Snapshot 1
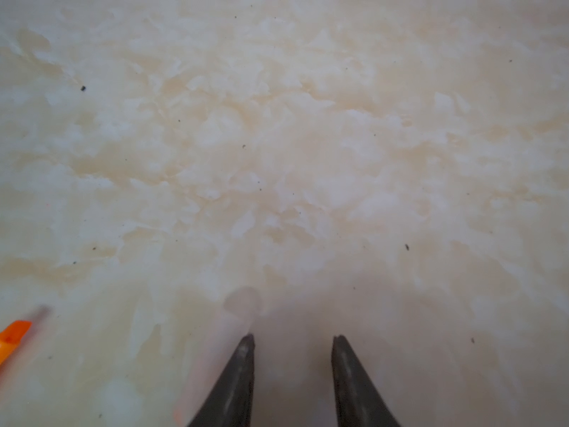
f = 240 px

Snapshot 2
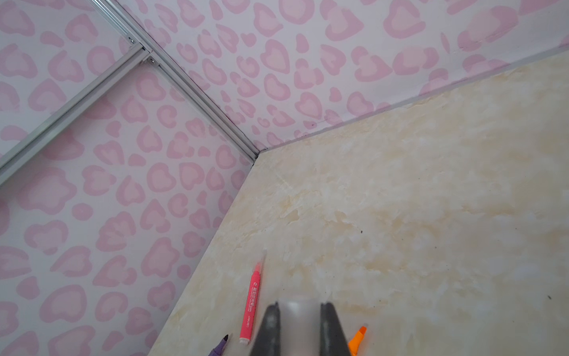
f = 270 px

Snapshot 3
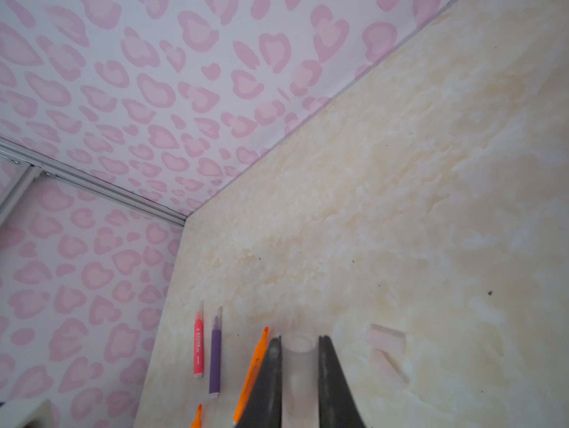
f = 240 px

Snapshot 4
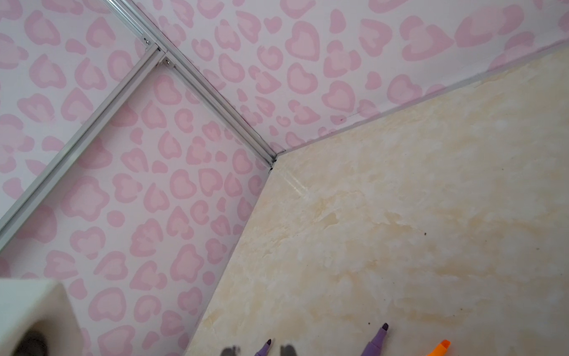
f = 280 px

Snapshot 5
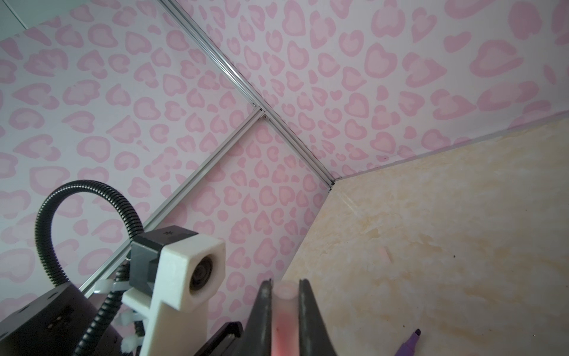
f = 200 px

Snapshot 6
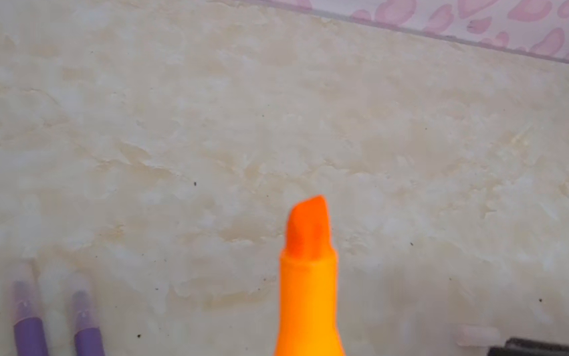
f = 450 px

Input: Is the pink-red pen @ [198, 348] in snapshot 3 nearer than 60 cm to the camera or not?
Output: Yes.
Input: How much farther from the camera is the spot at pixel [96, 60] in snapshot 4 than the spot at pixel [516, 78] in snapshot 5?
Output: 25.3 cm.
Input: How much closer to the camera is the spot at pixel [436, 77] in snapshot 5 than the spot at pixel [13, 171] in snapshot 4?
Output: 6.2 cm.
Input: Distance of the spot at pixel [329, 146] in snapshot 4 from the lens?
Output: 64.9 cm.
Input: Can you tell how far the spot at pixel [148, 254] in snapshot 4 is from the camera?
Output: 60.6 cm.
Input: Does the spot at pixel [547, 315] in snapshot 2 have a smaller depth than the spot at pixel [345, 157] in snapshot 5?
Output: Yes.
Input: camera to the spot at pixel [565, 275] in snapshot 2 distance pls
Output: 21.1 cm.
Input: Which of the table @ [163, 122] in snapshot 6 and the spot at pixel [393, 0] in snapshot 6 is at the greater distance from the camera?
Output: The spot at pixel [393, 0] in snapshot 6.
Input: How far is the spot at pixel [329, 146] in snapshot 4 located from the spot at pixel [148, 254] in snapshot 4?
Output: 47.5 cm.
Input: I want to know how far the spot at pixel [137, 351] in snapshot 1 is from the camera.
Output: 9.9 cm.
